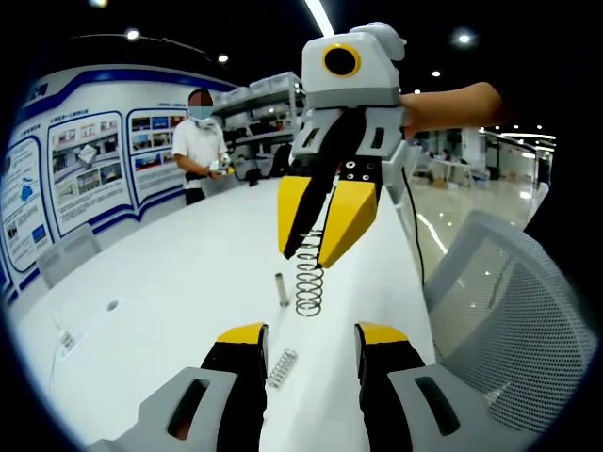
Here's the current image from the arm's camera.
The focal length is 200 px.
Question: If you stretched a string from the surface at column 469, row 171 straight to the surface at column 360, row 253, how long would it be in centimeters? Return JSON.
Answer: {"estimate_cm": 539.5}

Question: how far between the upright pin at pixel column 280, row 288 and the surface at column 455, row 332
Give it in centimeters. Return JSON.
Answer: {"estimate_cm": 27.6}

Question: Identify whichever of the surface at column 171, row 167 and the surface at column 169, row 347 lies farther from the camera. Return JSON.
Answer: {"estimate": "surface at column 171, row 167"}

